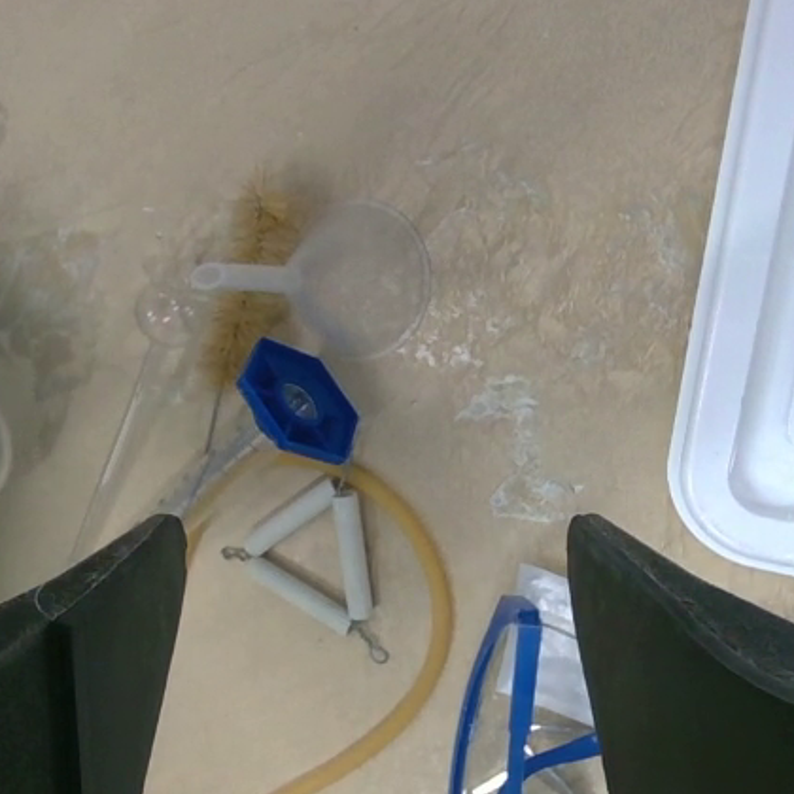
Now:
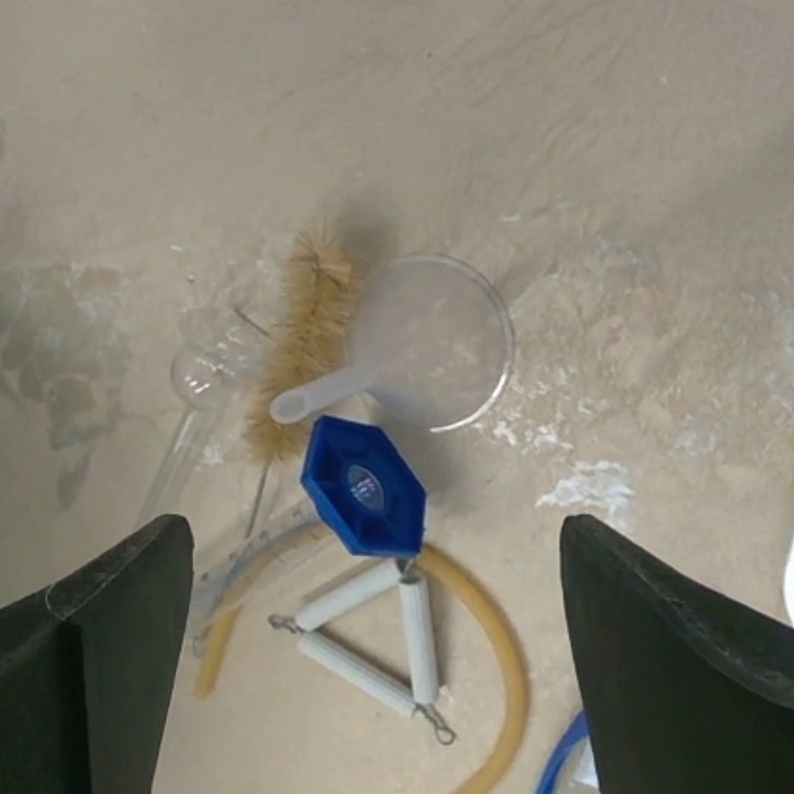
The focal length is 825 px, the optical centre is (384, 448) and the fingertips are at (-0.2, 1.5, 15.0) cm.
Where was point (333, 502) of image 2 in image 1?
[272, 412]
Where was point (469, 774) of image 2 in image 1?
[402, 694]
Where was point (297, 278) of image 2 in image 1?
[242, 218]
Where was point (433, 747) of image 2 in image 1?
[369, 668]
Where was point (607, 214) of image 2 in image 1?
[504, 152]
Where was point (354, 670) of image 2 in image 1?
[297, 593]
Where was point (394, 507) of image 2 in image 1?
[328, 426]
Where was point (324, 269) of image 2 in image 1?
[264, 207]
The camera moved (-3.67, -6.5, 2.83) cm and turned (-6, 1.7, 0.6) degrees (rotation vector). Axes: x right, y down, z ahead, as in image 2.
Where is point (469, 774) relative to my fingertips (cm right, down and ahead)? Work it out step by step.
Match in image 1: (402, 694)
Lens distortion: small
With the camera's turn undone = (402, 694) rotated by (6, -1.7, -0.6) degrees = (379, 602)
Shift in y = 602 − 774 = -172 px
Pixels from centre = 602 − 448 = 154 px
Depth = (focal length × move down − pixels from centre × move ahead) / shift = (825 × (-6.5) − 154 × 2.83) / (-172) = (-5362.5 − 435.82) / (-172) = -5798.32 / (-172) = 33.7 cm
Right of the camera = (x − centre x) × depth / focal length = (469 − 384) × 33.7 / 825 = 3.5 cm
Down from the camera = (y − centre y) × depth / focal length = (774 − 448) × 33.7 / 825 = 13.3 cm
From the fingertips = (right, down, depth) − fingertips = (3.5, 13.3, 33.7) − (-0.2, 1.5, 15.0) = (3.7, 11.8, 18.7) cm
Would the fingertips close on that exact spot? no
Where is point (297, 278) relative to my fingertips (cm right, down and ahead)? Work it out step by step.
Match in image 1: (242, 218)
Lens distortion: small
With the camera's turn undone = (242, 218) rotated by (6, -1.7, -0.6) degrees = (208, 122)
Shift in y = 122 − 278 = -156 px
Pixels from centre = 122 − 448 = -326 px
Depth = (focal length × move down − pixels from centre × move ahead) / shift = (825 × (-6.5) − (-326) × 2.83) / (-156) = (-5362.5 − (-922.58)) / (-156) = -4439.92 / (-156) = 28.5 cm
Right of the camera = (x − centre x) × depth / focal length = (297 − 384) × 28.5 / 825 = -3.0 cm
Down from the camera = (y − centre y) × depth / focal length = (278 − 448) × 28.5 / 825 = -5.9 cm
From the fingertips = (right, down, depth) − fingertips = (-3.0, -5.9, 28.5) − (-0.2, 1.5, 15.0) = (-2.8, -7.4, 13.5) cm
Would the fingertips close on that exact spot? no
